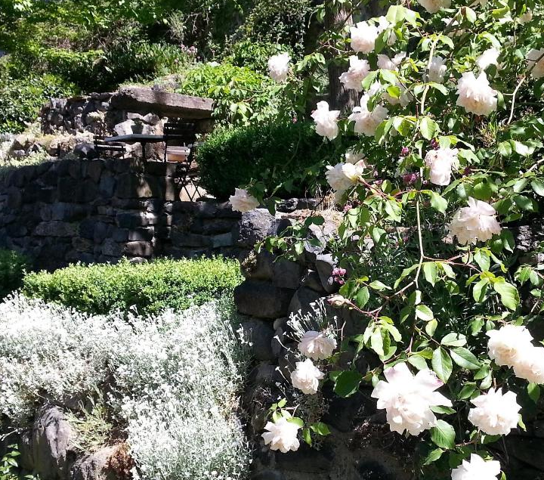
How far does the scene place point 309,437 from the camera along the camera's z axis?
2.35 meters

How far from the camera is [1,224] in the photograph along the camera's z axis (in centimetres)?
967

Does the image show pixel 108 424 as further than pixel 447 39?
Yes

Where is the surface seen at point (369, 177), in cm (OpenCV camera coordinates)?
(37, -24, 255)

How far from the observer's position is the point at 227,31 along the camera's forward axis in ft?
44.3

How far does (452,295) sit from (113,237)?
5.76 meters

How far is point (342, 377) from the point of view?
2.03 metres

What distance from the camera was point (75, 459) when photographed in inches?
147

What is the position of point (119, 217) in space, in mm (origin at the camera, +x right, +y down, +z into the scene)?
(-1768, -263, 7710)

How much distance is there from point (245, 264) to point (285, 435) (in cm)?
154

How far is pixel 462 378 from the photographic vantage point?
247 centimetres

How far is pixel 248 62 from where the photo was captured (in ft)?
38.6

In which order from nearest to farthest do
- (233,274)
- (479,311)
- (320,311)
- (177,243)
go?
1. (479,311)
2. (320,311)
3. (233,274)
4. (177,243)

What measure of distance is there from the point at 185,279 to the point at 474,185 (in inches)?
128

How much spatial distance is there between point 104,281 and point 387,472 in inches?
118

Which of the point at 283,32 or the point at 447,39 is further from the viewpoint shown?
the point at 283,32

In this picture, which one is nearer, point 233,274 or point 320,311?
point 320,311

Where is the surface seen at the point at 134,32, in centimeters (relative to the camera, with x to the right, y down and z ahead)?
(-320, -483, 1547)

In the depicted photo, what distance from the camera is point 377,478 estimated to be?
9.43 feet

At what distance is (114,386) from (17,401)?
75 cm

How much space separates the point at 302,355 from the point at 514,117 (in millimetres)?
1508

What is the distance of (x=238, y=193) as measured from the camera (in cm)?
291

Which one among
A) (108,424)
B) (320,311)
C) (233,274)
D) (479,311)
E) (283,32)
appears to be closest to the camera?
(479,311)
